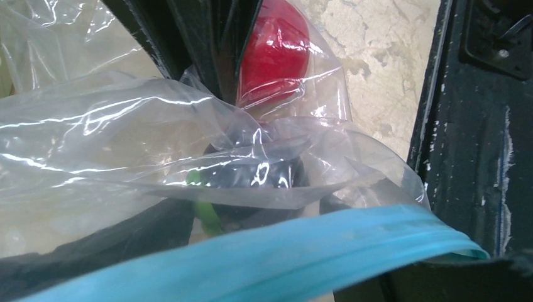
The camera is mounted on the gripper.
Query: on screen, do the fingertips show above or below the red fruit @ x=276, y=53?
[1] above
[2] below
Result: 2
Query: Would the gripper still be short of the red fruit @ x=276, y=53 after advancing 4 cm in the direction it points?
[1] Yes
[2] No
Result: 1
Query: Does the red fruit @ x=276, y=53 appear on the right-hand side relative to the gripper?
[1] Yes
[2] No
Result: 1
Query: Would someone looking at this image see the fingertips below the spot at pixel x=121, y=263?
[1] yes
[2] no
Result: 2
